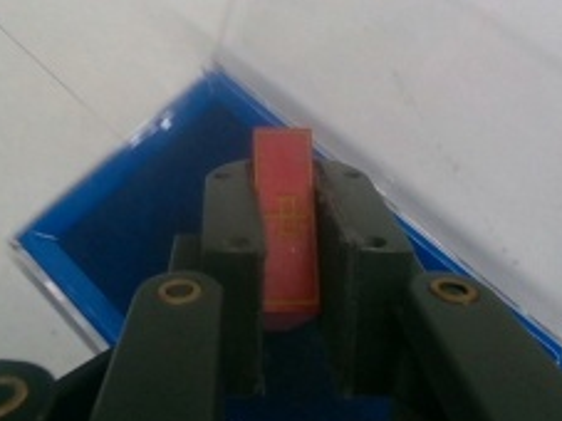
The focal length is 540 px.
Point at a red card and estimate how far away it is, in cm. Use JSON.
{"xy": [285, 234], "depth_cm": 9.3}
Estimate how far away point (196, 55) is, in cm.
20.1
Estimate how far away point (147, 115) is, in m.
0.191
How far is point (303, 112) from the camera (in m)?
0.189
